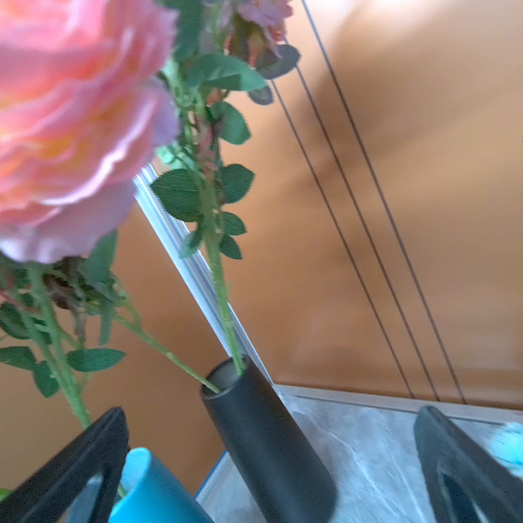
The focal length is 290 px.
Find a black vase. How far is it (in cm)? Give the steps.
Location: (275, 458)
Edges: (235, 464), (299, 428)
Span in the image = √((299 − 235)² + (464 − 428)²) = 73 px
Actual span ≈ 8.5 cm
Depth = focal length × actual span ÷ span in the image = 290 × 8.5 ÷ 73 = 33.8 cm
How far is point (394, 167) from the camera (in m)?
0.340
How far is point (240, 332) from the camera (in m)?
0.659
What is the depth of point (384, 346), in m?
0.463
